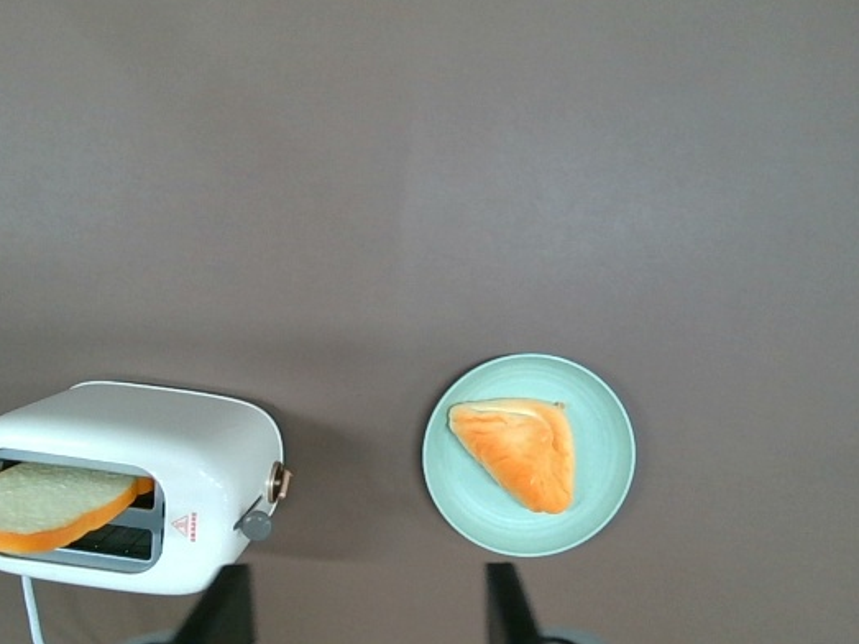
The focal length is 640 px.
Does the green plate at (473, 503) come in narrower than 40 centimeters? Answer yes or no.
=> yes
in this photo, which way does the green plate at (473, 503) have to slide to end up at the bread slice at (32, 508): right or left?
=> left
